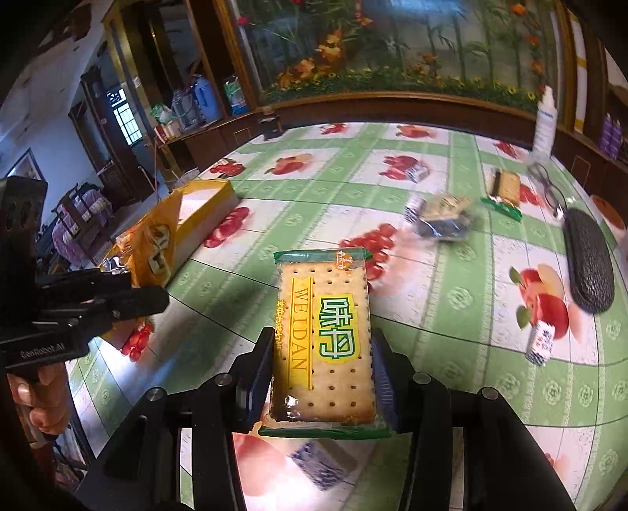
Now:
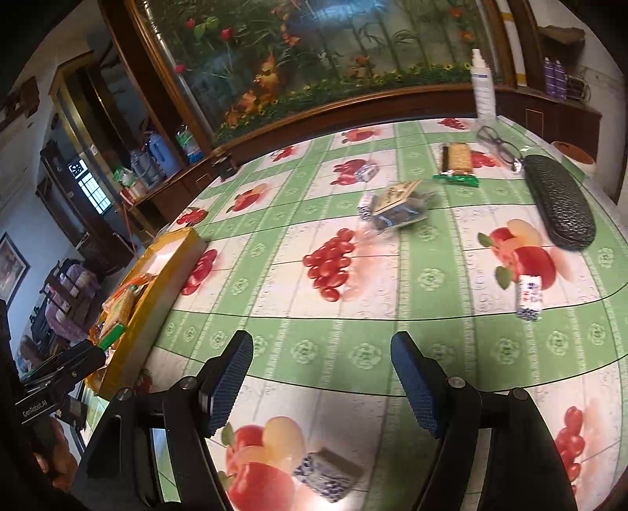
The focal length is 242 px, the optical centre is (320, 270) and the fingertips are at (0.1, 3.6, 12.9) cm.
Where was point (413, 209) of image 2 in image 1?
[459, 226]
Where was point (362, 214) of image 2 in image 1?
[408, 215]
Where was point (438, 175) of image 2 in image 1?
[486, 199]
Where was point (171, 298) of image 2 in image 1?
[192, 247]
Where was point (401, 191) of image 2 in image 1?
[453, 205]
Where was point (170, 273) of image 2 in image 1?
[197, 221]
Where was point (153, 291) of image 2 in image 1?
[176, 236]
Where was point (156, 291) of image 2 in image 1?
[179, 238]
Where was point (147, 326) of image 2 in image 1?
[161, 271]
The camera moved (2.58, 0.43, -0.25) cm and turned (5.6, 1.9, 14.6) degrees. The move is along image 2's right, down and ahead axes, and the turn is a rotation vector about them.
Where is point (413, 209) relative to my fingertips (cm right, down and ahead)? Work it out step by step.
In image 1: (459, 226)
Lens distortion: too large to triangulate
Estimated depth ~ 20.3 cm
Right of the camera ~ 8.4 cm
Down from the camera ~ -5.5 cm
Offset = (right, down, depth) - fingertips = (8.4, -5.5, 20.3) - (0.1, 3.6, 12.9) = (8.3, -9.1, 7.4) cm
Between the fingers? no
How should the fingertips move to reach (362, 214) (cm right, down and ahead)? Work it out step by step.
In image 1: (408, 215)
Lens distortion: too large to triangulate
Estimated depth ~ 25.6 cm
Right of the camera ~ 4.6 cm
Down from the camera ~ -6.1 cm
Offset = (right, down, depth) - fingertips = (4.6, -6.1, 25.6) - (0.1, 3.6, 12.9) = (4.5, -9.7, 12.7) cm
Between the fingers? no
